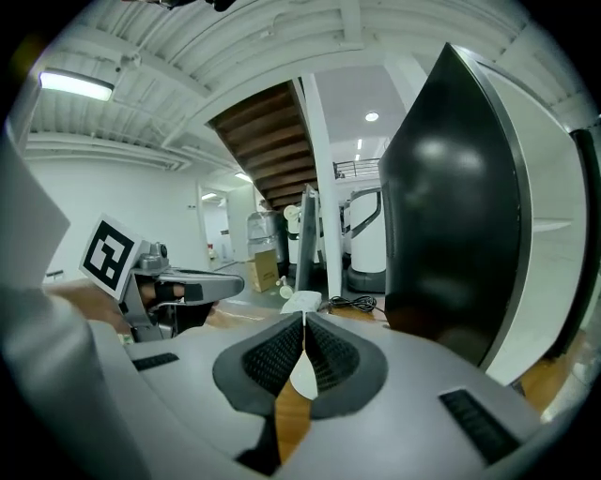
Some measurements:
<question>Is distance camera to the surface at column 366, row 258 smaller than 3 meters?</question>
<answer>yes</answer>
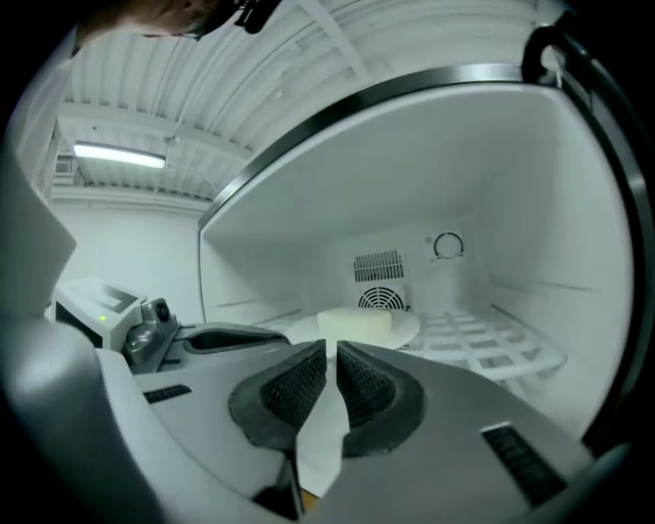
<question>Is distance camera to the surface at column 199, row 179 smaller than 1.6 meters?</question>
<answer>no</answer>
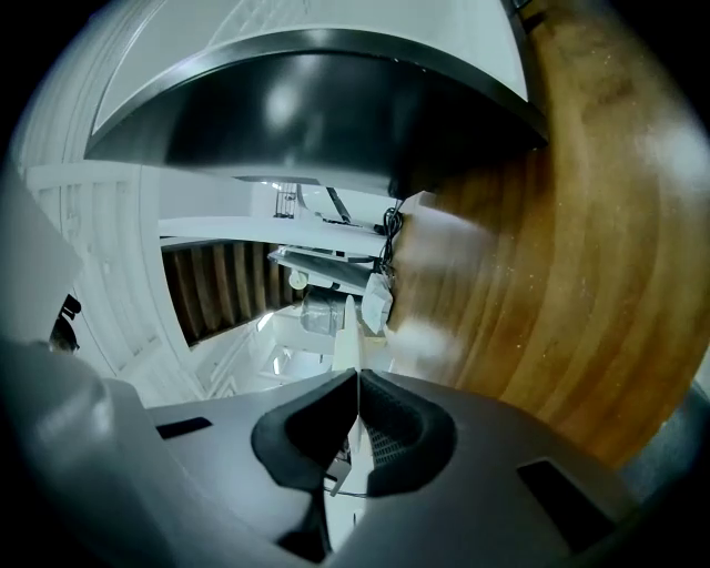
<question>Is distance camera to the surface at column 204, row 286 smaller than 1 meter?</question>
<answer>no</answer>
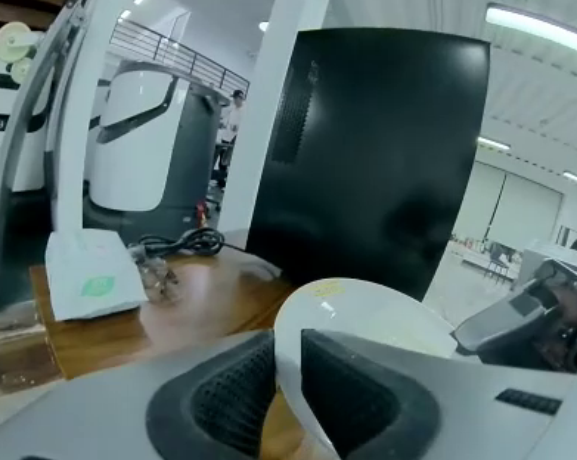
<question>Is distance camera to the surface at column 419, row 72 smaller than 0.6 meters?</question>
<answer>yes</answer>
